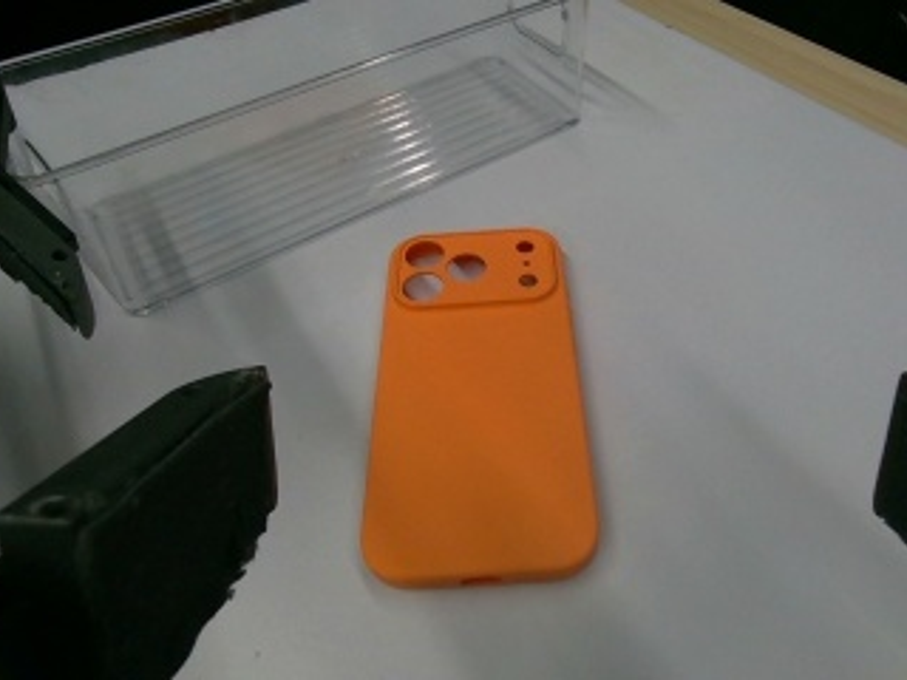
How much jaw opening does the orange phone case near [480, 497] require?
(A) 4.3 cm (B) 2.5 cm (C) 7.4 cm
C
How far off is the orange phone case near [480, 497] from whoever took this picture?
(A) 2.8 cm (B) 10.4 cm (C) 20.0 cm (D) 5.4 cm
C
